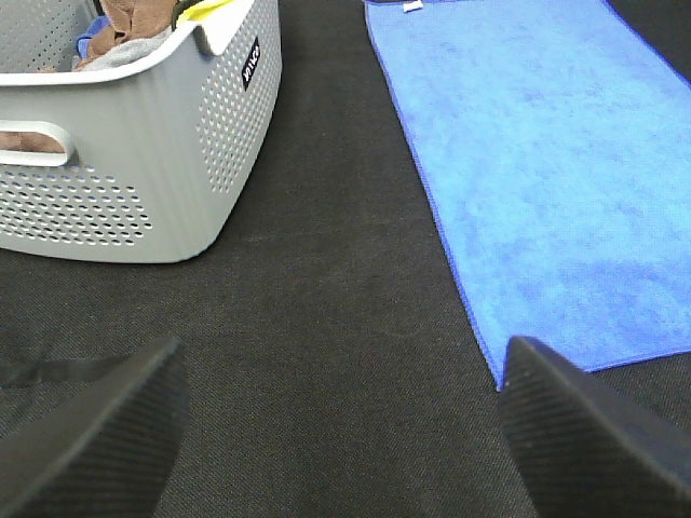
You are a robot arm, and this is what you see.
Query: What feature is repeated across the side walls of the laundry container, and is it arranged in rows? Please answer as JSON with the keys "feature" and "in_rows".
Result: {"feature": "small holes", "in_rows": true}
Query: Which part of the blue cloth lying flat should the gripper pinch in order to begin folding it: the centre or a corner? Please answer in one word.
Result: Corner
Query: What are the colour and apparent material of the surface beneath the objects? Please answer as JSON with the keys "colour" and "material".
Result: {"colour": "black", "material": "fabric"}
Query: From this vantage point, how far off is pixel (641,461)?
Result: ~7.2 centimetres
Query: Let me check the distance from pixel (634,83) to the grey perforated basket @ (163,150).
Result: ~53.3 centimetres
Query: Work out how far the grey perforated basket @ (163,150) is from the camera's viewpoint.
Result: ~35.8 centimetres
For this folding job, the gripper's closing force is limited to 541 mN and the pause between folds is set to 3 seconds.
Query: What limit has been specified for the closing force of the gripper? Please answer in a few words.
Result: 541 mN
